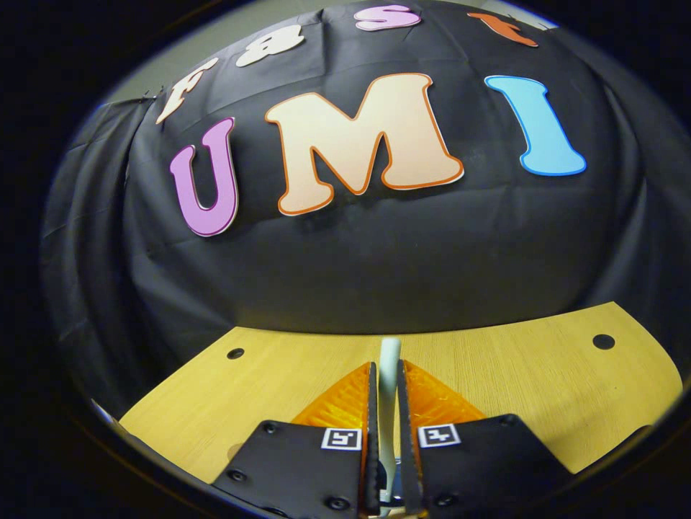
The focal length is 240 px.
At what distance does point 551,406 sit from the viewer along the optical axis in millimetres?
153

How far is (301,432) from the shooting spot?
2.38 inches

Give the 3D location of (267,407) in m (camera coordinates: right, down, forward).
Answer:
(-0.156, 0.295, 0.318)

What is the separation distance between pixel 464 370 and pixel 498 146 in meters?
0.456

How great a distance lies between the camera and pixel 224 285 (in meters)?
0.565

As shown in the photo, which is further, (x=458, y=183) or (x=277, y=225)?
(x=277, y=225)

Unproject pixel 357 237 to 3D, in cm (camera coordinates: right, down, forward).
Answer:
(2.2, -4.7, 43.3)

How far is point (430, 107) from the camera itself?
1.049ft

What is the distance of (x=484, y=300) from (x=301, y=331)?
45.1cm

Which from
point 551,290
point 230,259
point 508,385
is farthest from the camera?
point 230,259

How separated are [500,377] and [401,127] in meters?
0.518

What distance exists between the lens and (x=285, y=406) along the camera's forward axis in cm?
31.8

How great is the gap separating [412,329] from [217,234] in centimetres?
52.9

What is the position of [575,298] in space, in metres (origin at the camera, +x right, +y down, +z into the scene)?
(0.509, 0.097, 0.316)

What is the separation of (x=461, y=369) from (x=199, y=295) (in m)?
0.686

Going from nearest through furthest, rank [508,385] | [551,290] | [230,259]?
[508,385] → [551,290] → [230,259]

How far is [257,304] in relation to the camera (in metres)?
0.584

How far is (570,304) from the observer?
0.325m

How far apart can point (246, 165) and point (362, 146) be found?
267 mm

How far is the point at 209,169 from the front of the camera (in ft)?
1.484

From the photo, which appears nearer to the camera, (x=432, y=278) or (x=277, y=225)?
(x=432, y=278)

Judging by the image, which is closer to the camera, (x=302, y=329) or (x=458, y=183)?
(x=458, y=183)

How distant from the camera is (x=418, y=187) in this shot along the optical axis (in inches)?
14.50
